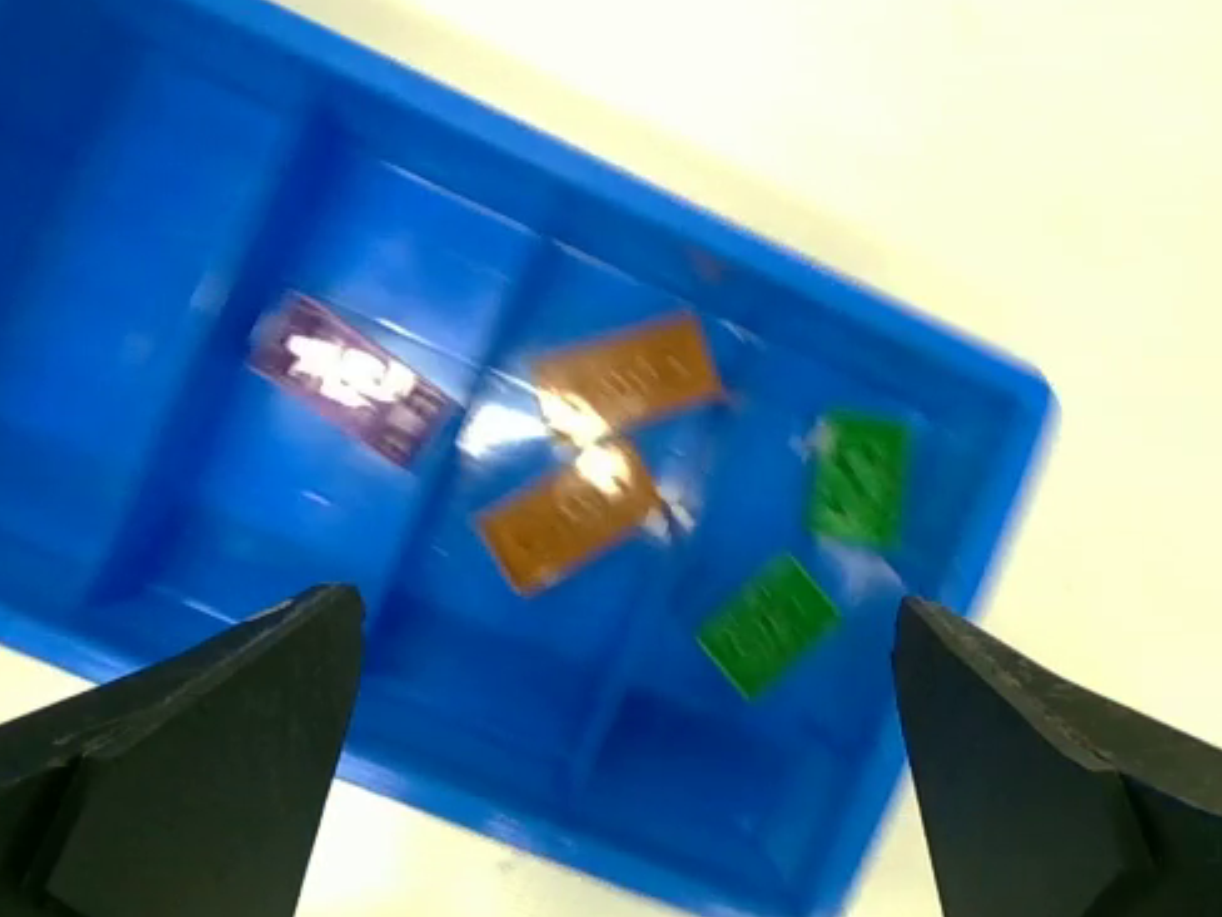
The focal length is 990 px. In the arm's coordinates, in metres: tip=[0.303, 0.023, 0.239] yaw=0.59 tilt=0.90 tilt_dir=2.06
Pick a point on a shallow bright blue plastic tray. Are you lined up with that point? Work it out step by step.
Shallow bright blue plastic tray: pixel (123, 151)
Where the gripper would land, going straight down: (569, 558)
Offset right in the image ≈ -0.159 m
Offset up in the image ≈ 0.144 m
Image right, in the arm's axes = (cos(yaw), sin(yaw)) = (cos(0.59), sin(0.59)) = (0.831, 0.556)
Image up, in the arm's axes = (-sin(yaw), cos(yaw)) = (-0.556, 0.831)
Move = offset right × image right + offset up × image up = -0.159 × (0.831, 0.556) + 0.144 × (-0.556, 0.831) = (-0.212, 0.031) m
Goal = tip + move = (0.303, 0.023) + (-0.212, 0.031) = (0.091, 0.054) m
Length of the move = √((-0.212)² + 0.031²) = 0.214 m
Lined up (within 0.02 m)? 0.214 ≥ 0.02, so no
